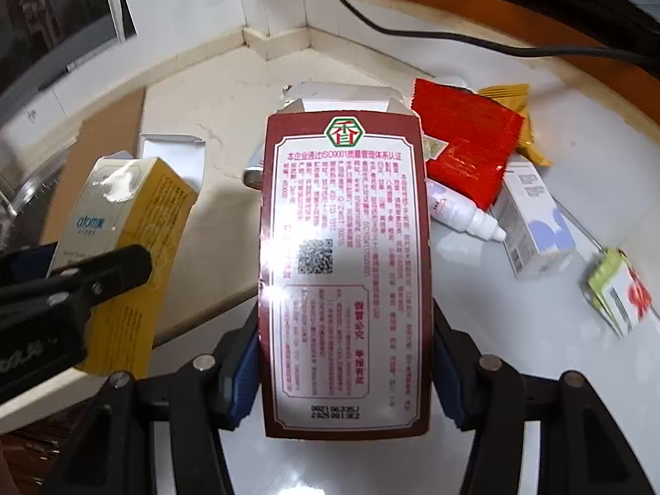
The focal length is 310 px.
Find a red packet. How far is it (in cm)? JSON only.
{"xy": [346, 304], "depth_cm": 8.9}
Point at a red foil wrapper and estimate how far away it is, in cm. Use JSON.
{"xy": [478, 129], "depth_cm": 18.8}
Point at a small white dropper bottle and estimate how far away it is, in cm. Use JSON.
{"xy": [448, 207], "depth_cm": 18.9}
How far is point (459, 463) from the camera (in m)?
0.112
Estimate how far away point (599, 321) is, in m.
0.147
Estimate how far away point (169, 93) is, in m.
0.392
